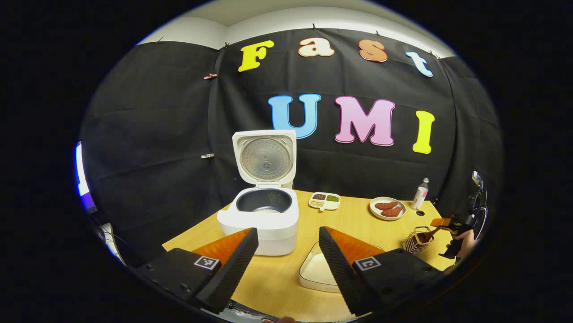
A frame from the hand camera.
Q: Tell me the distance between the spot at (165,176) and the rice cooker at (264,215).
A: About 80.7 cm.
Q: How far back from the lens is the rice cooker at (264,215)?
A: About 34.9 cm.
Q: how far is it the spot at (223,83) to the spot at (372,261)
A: About 124.1 cm.
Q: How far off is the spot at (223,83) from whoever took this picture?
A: About 85.3 cm.
